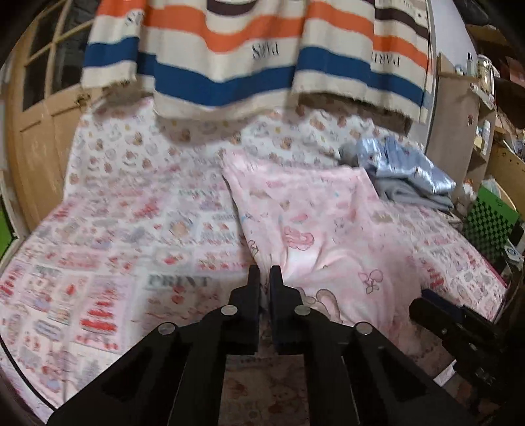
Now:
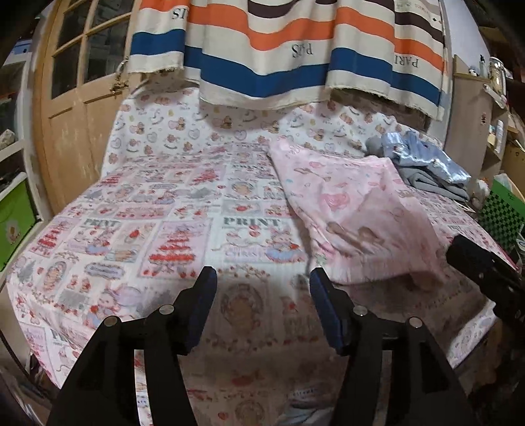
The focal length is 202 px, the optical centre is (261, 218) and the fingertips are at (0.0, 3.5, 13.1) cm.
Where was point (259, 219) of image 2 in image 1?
[187, 276]
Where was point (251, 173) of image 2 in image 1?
[196, 203]
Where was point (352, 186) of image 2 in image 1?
[316, 212]
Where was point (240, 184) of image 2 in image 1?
[178, 222]
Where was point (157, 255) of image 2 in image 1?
[86, 320]
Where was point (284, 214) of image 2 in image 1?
[219, 267]
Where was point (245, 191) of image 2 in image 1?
[182, 233]
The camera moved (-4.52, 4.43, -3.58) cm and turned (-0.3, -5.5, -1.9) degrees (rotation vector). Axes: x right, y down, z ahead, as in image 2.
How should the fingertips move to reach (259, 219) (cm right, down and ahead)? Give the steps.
Match in image 1: (187, 276)
Lens distortion: too large to triangulate
Depth ≈ 19.4 cm
Right of the camera = (x - centre x) × depth / focal length = (259 - 261) × 19.4 / 202 = -0.2 cm
Down from the camera = (y - centre y) × depth / focal length = (219 - 218) × 19.4 / 202 = 0.1 cm
Offset = (right, down, depth) - fingertips = (-0.2, 0.1, 19.4) - (0.0, 3.5, 13.1) = (-0.2, -3.4, 6.3) cm
Between the fingers? no
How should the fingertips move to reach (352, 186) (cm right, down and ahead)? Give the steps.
Match in image 1: (316, 212)
Lens distortion: too large to triangulate
Depth ≈ 25.6 cm
Right of the camera ≈ 12.6 cm
Down from the camera ≈ -4.5 cm
Offset = (right, down, depth) - fingertips = (12.6, -4.5, 25.6) - (0.0, 3.5, 13.1) = (12.6, -8.0, 12.5) cm
Between the fingers? no
